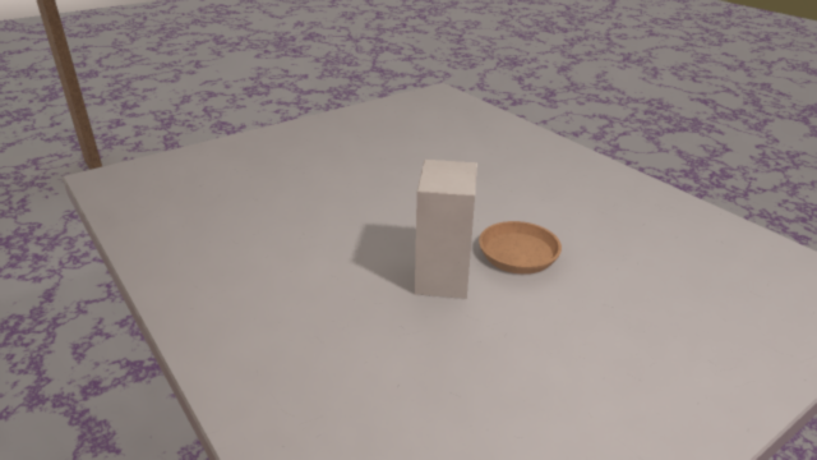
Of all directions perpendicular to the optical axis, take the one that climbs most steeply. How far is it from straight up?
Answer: 33 deg.
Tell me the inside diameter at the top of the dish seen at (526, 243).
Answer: 3.1 in.
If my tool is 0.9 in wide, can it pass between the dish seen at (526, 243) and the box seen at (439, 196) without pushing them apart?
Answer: No.
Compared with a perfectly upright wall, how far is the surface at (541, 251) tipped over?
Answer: 89 deg.
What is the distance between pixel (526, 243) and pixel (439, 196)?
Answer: 6.6 in.
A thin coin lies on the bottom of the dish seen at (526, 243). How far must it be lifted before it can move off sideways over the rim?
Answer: 0.4 in.
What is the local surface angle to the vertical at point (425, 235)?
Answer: 0 deg.
